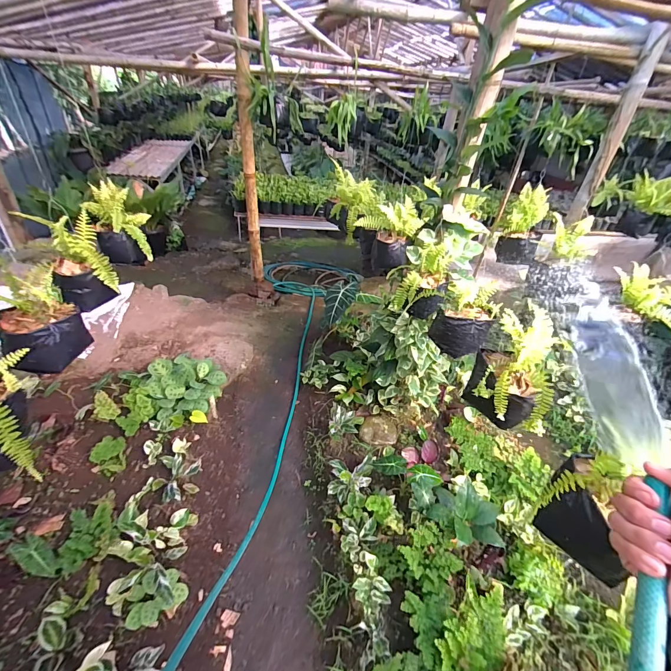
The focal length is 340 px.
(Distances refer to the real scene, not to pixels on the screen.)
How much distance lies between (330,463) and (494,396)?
88.1 centimetres

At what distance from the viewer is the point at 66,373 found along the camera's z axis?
1.715 metres

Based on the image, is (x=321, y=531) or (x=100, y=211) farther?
(x=321, y=531)

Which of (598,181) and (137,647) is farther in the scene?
(598,181)

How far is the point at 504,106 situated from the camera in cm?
226.4

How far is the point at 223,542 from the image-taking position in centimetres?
126.8

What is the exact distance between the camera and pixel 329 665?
1.008m

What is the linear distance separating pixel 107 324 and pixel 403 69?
250.0 centimetres

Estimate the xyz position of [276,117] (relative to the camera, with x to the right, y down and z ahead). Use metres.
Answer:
(-0.364, -1.351, 2.092)

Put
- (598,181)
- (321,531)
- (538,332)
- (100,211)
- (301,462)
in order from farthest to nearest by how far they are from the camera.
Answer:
(598,181) → (301,462) → (321,531) → (100,211) → (538,332)

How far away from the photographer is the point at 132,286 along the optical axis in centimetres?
236.6

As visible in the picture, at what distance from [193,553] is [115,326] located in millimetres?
1478

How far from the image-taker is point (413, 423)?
1692 mm

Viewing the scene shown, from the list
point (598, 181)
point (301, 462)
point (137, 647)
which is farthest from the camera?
point (598, 181)

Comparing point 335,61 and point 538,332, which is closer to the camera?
point 538,332

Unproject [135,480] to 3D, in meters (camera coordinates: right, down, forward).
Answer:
(-0.766, 0.554, 1.291)

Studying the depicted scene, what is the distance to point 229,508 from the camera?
4.488 feet

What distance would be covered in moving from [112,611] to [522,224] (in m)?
1.868

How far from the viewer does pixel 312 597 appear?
114.8 centimetres

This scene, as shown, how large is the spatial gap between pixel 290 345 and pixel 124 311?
111.7 cm

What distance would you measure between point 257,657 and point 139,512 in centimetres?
59.9

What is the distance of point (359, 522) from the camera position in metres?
1.265

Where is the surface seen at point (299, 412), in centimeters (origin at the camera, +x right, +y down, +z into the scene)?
(-19.0, 41.1, 180.1)
